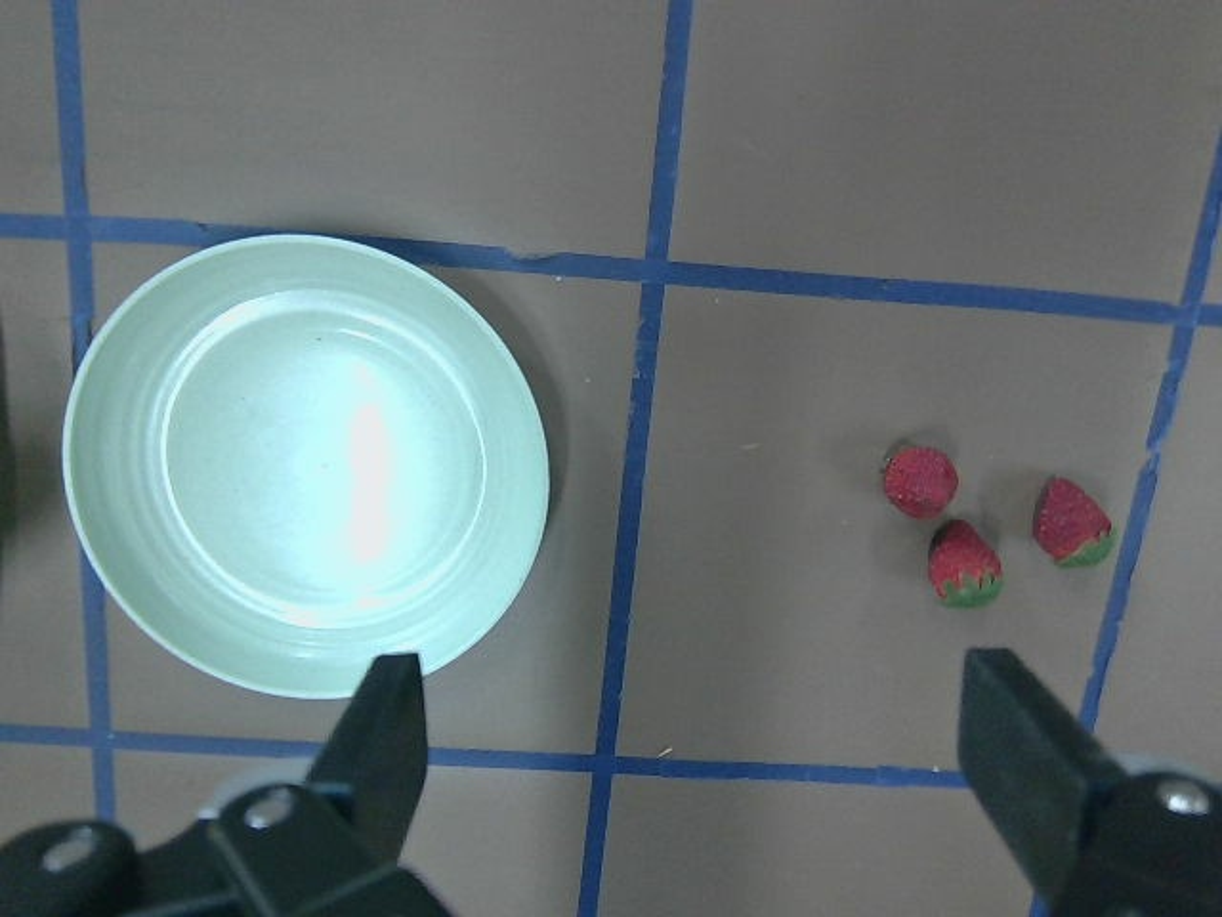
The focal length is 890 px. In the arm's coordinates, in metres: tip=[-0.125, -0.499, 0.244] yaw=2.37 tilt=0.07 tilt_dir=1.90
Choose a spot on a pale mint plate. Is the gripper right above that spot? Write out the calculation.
Pale mint plate: at (308, 453)
Spot straight below the gripper: (630, 413)
Error right in the picture ≈ -0.142 m
Error up in the picture ≈ -0.013 m
Picture right, in the arm's axes = (cos(yaw), sin(yaw)) = (cos(2.37), sin(2.37)) = (-0.717, 0.697)
Picture up, in the arm's axes = (-sin(yaw), cos(yaw)) = (-0.697, -0.717)
Move = error right × picture right + error up × picture up = -0.142 × (-0.717, 0.697) + (-0.013) × (-0.697, -0.717) = (0.111, -0.090) m
New position = tip + move = (-0.125, -0.499) + (0.111, -0.090) = (-0.014, -0.589) m
Distance to move = √(0.111² + (-0.090)²) = 0.143 m
Lined up (within 0.02 m)? 0.143 ≥ 0.02, so no
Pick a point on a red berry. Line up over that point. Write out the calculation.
Red berry: at (919, 476)
Spot straight below the gripper: (630, 413)
Error right in the picture ≈ 0.123 m
Error up in the picture ≈ -0.026 m
Picture right, in the arm's axes = (cos(yaw), sin(yaw)) = (cos(2.37), sin(2.37)) = (-0.717, 0.697)
Picture up, in the arm's axes = (-sin(yaw), cos(yaw)) = (-0.697, -0.717)
Move = error right × picture right + error up × picture up = 0.123 × (-0.717, 0.697) + (-0.026) × (-0.697, -0.717) = (-0.070, 0.104) m
New position = tip + move = (-0.125, -0.499) + (-0.070, 0.104) = (-0.195, -0.395) m
Distance to move = √((-0.070)² + 0.104²) = 0.125 m
Lined up to begin with (within 0.02 m)? 0.125 ≥ 0.02, so no
